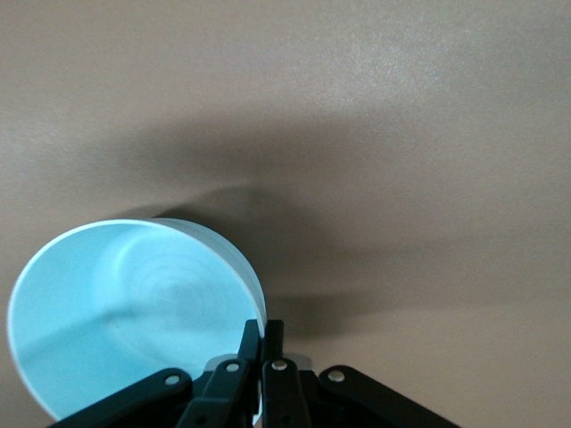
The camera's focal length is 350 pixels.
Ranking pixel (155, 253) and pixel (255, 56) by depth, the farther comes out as pixel (155, 253).
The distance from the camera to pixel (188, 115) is 0.163m.
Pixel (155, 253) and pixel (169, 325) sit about 0.046m from each other.
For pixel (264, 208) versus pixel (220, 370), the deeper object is pixel (264, 208).
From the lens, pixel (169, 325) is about 0.202m away.
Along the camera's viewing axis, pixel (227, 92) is 0.159m out.
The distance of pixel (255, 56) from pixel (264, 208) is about 0.071m.
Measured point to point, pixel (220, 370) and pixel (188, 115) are 0.113m apart.
